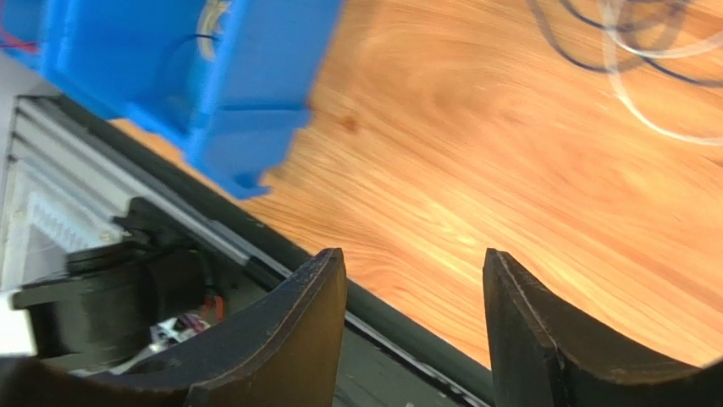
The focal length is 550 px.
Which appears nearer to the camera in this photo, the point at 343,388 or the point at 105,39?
the point at 105,39

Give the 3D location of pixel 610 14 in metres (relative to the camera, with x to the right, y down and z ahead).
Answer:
(0.151, -0.114, 0.316)

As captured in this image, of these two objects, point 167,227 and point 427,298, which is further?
point 167,227

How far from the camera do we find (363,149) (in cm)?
42.3

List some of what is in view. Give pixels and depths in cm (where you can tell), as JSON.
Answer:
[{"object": "desk", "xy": [488, 151], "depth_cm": 37.0}, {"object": "cables", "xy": [642, 19]}]

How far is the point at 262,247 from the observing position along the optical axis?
50.6 centimetres

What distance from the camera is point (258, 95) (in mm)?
382

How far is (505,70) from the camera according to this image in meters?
0.355

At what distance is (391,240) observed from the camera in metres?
0.422

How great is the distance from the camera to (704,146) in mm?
299

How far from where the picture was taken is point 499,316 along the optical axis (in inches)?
4.41

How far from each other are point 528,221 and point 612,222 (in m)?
0.054

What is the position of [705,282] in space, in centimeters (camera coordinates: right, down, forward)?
(20.8, 4.8, 31.0)

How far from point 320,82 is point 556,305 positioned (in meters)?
0.361

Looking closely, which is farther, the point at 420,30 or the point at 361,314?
the point at 361,314

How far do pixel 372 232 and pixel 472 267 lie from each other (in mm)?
85

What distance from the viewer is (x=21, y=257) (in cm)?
69.3

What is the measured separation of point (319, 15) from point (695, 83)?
25.1 cm
